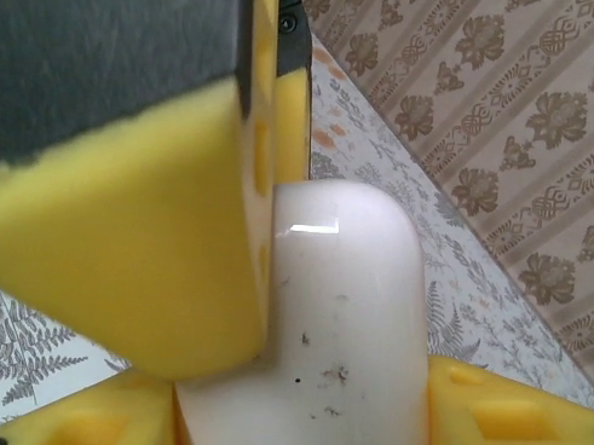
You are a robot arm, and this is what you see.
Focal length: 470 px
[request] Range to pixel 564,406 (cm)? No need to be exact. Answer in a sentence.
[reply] I'd say 7 cm.
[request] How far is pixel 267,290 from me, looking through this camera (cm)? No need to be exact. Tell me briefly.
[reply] Approximately 7 cm.
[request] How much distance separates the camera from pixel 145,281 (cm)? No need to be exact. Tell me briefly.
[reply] Close to 6 cm.
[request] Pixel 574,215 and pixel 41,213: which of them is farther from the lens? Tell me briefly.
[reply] Pixel 574,215.
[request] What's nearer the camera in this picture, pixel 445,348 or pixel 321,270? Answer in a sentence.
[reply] That would be pixel 321,270.
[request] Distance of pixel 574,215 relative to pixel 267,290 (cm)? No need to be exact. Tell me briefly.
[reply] approx 59 cm
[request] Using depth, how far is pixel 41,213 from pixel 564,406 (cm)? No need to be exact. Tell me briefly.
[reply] About 8 cm apart.
